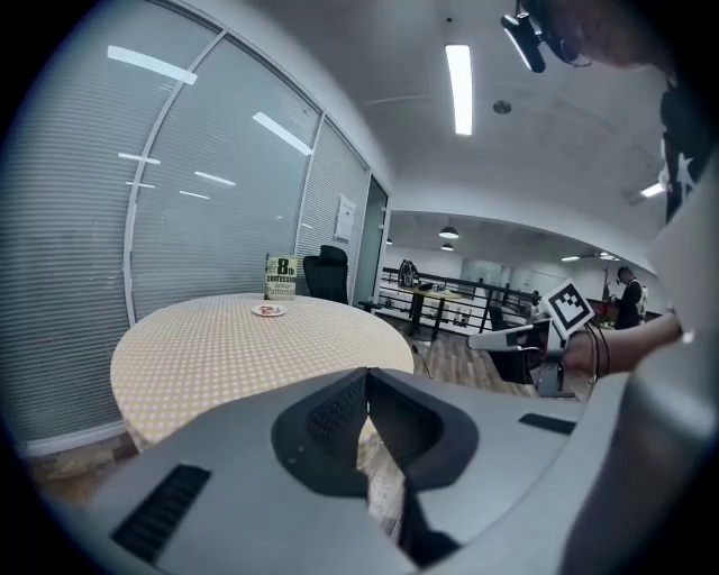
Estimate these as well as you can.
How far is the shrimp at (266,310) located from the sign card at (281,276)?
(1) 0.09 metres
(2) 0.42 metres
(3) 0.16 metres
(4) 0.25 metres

4

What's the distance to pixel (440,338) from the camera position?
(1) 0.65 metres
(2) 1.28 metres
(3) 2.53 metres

3

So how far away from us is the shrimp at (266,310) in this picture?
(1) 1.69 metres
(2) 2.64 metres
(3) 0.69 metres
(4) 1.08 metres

3

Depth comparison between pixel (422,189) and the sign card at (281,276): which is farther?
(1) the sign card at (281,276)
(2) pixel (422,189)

2

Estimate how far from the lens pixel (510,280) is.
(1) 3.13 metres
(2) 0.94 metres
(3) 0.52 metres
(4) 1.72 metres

1

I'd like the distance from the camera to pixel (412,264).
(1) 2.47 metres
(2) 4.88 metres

1

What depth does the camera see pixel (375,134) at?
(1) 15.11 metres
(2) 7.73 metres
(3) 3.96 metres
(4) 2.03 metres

4

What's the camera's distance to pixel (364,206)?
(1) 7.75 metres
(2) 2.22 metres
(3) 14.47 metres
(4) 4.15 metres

2

